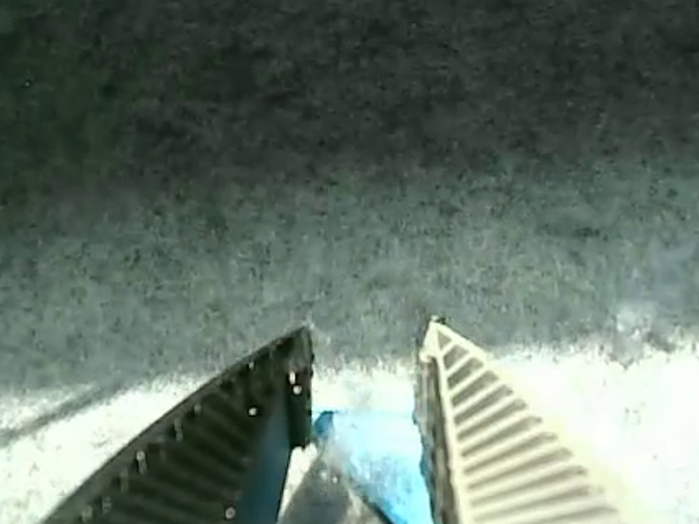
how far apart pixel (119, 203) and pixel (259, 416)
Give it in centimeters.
7.3 centimeters.

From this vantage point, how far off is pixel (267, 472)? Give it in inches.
4.2 inches.

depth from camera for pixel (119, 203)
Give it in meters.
0.162 meters.

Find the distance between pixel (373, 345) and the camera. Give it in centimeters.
14.7 centimeters.

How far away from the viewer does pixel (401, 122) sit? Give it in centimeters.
16.5 centimeters.

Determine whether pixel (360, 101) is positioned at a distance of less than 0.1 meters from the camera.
No.

